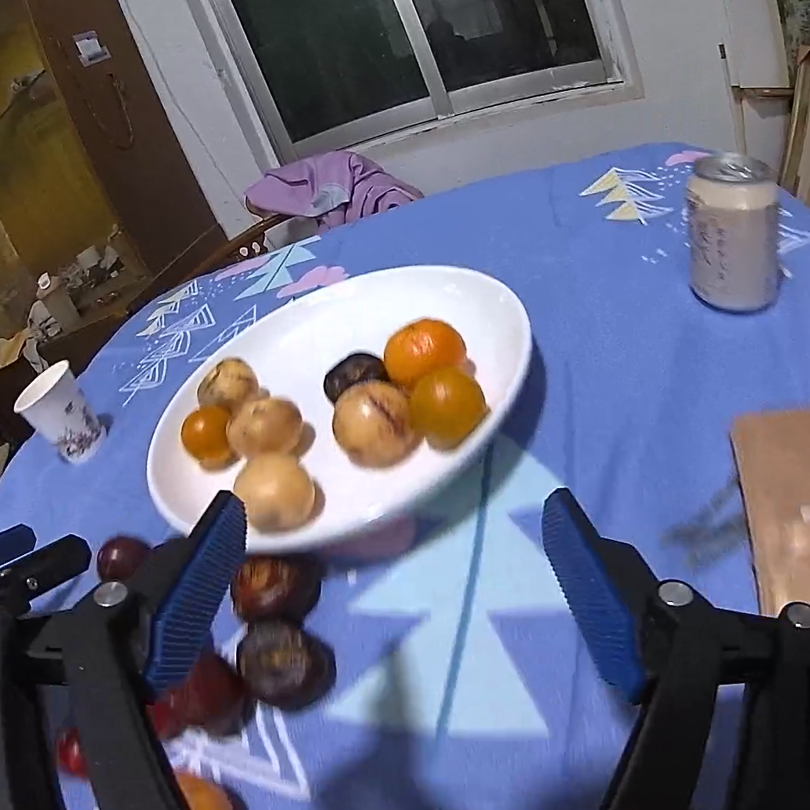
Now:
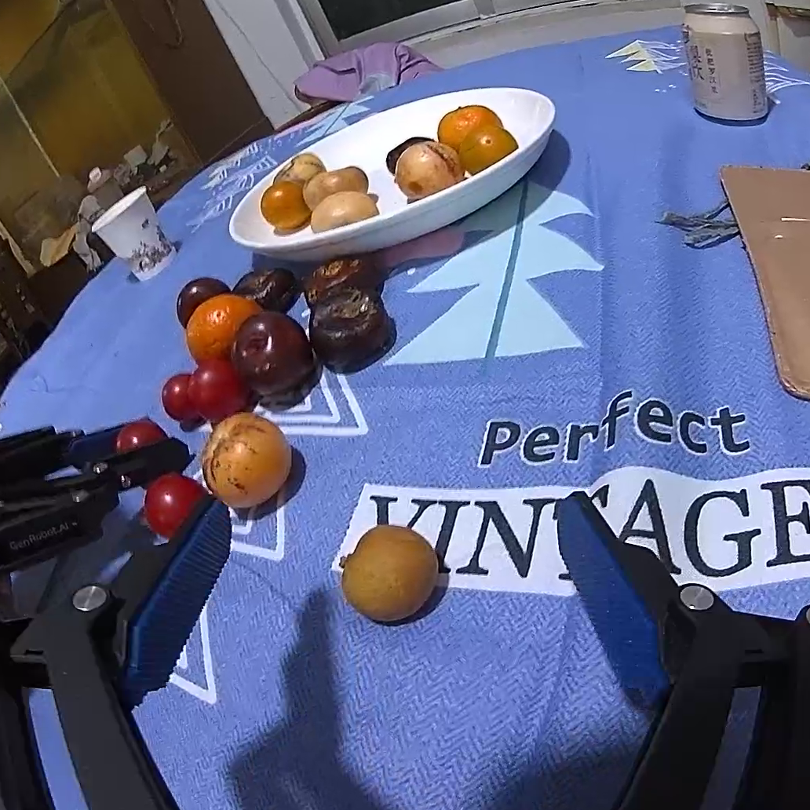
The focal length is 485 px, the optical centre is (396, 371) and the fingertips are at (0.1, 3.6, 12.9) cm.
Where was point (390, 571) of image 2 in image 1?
out of view
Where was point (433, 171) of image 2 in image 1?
[377, 436]
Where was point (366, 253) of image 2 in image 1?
[297, 555]
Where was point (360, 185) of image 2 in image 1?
[293, 430]
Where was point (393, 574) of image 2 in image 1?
out of view
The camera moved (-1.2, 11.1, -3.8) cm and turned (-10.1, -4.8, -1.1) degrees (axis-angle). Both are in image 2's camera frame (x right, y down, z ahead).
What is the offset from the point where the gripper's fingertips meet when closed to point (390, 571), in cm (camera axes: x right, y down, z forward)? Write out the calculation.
In image 1: out of view, so can't triangulate
Depth ~ 12.3 cm
Right of the camera ~ -0.2 cm
Down from the camera ~ 5.4 cm
From the fingertips = (right, down, depth) - fingertips = (-0.2, 5.4, 12.3) - (0.1, 3.6, 12.9) = (-0.3, 1.8, -0.6) cm
Is that point where the fingertips would close? maybe
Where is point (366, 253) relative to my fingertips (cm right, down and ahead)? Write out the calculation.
In image 1: (297, 555)
Lens distortion: small
Corrected for the turn = (297, 555) rotated by (10.1, 4.8, 1.1) degrees = (340, 459)
Shift in y = 459 - 253 = 206 px
Pixels from centre = 459 - 371 = 88 px
Depth = (focal length * move down - pixels from centre * move ahead) / shift = (485 * 11.1 - 88 * (-3.8)) / 206 = (5383.5 - (-334.4)) / 206 = 5717.9 / 206 = 27.8 cm
Right of the camera ~ -1.7 cm
Down from the camera ~ -6.9 cm
From the fingertips = (right, down, depth) - fingertips = (-1.7, -6.9, 27.8) - (0.1, 3.6, 12.9) = (-1.8, -10.5, 14.9) cm
Is that point where the fingertips would close? no
